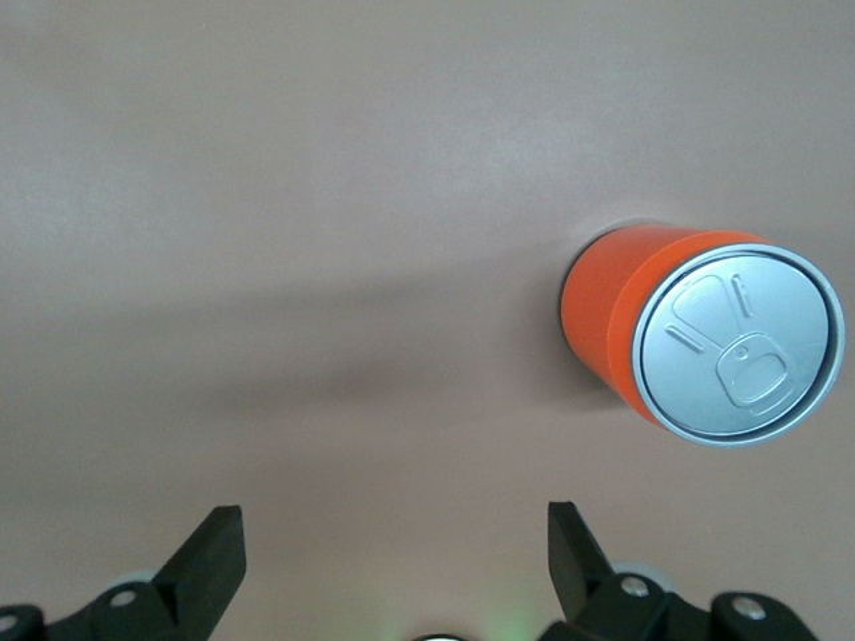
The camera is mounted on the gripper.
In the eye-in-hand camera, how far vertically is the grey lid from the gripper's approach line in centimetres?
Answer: Around 1.4 centimeters up, I think.
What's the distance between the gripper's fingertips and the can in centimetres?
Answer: About 33.2 centimeters straight-line.
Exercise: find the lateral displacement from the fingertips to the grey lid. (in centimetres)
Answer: Just about 25.2 centimeters right.
